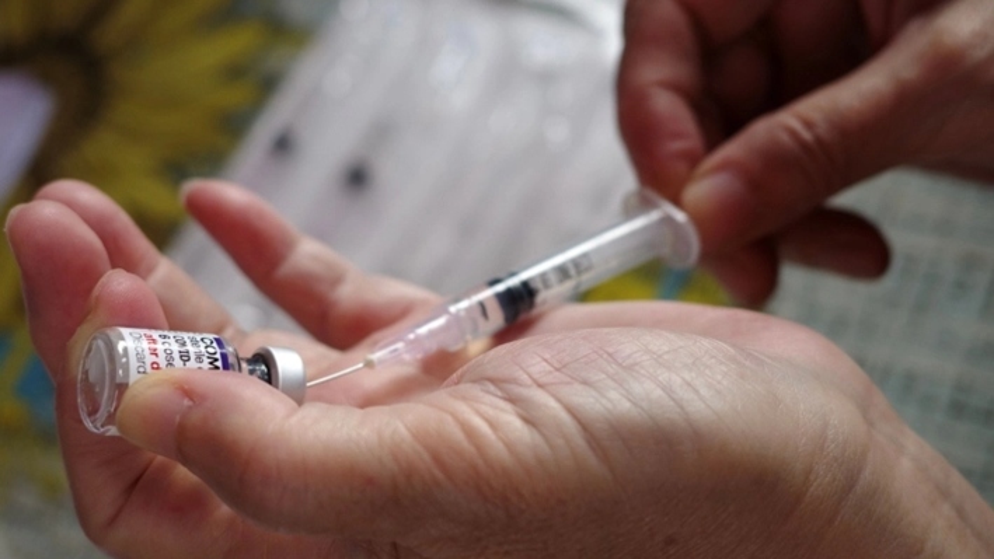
Q1. How far is the clear plastic syringe at pixel column 546, row 282 from the vaccine vial at pixel column 171, row 350?
A1. ~106 mm.

Q2. Quick check: how far is the vial label at pixel column 174, row 352 from the spot at pixel column 816, row 435?
A2. ~106 mm.

Q3. Estimate the camera's range to the vaccine vial at pixel column 171, row 350.
A3. ~225 mm.

Q4. Can you see whether the spot at pixel column 484, row 465 or the clear plastic syringe at pixel column 546, row 282 is farther from the camera?
A4. The clear plastic syringe at pixel column 546, row 282.

Q5. Of the vial label at pixel column 174, row 352 and the spot at pixel column 466, row 313, is the latter farther from the camera? True or false?
A5. True.

Q6. Say the depth of the spot at pixel column 816, row 435.
A6. ~240 mm.

Q7. What's the depth to the spot at pixel column 567, row 394?
A7. ~216 mm.

